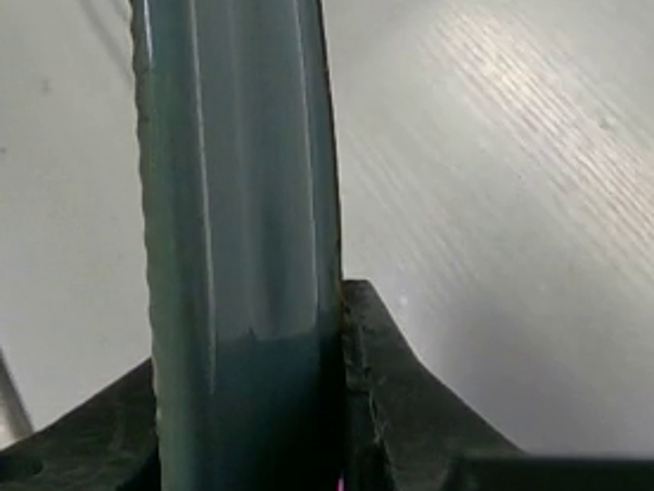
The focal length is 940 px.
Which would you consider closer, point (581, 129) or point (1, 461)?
point (1, 461)

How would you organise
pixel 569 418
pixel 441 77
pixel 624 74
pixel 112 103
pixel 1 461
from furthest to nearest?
pixel 112 103, pixel 441 77, pixel 624 74, pixel 569 418, pixel 1 461

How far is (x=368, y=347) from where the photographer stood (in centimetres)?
11.0

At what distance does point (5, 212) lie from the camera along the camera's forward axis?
1.559 ft

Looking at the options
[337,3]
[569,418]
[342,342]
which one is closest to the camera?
[342,342]

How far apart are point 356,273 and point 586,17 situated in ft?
0.459

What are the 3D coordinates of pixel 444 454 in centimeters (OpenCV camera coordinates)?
(1.0, 1.7, 7.9)

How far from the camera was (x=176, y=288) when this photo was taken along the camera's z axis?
0.074 metres

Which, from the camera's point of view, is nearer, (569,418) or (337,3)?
(569,418)

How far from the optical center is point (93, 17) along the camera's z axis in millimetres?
486

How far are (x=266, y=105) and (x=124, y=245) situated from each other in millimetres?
354

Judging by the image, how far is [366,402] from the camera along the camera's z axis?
0.093 m

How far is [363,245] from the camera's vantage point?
1.264 ft

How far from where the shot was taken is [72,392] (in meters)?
0.426

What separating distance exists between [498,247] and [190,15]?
299 mm

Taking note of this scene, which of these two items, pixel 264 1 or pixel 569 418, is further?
pixel 569 418

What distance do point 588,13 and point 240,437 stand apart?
1.073 ft

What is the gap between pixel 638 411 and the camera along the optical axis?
325 millimetres

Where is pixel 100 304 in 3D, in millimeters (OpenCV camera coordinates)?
(-105, 27, 434)

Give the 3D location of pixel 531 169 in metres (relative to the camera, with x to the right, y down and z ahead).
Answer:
(0.081, -0.030, 0.364)

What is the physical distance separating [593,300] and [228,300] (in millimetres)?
283

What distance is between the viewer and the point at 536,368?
34.3cm

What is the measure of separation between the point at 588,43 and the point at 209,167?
1.060ft
